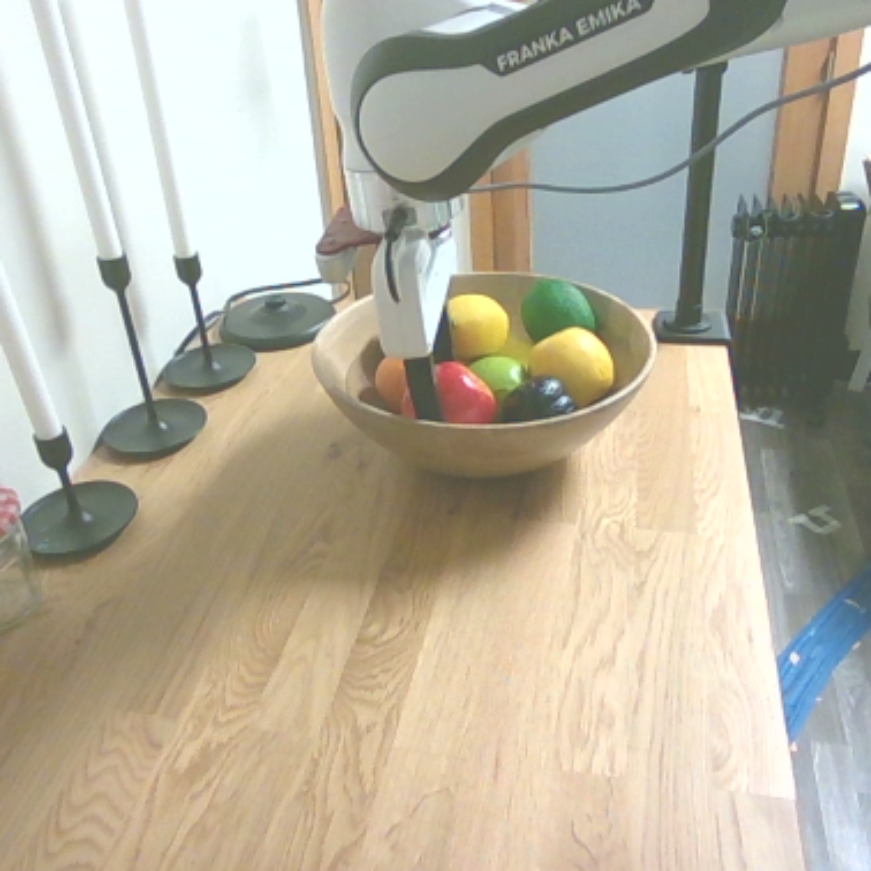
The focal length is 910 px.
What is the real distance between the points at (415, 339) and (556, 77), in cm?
22.4
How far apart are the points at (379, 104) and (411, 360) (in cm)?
23.0
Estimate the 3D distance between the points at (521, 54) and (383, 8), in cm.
15.6
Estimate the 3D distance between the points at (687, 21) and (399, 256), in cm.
25.3
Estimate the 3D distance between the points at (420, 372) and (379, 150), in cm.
21.6
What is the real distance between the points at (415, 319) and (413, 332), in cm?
1.1
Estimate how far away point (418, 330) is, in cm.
64.5
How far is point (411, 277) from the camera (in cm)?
63.1
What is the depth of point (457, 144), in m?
0.52
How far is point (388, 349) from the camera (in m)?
0.66
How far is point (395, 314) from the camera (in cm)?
64.2
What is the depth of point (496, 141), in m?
0.51
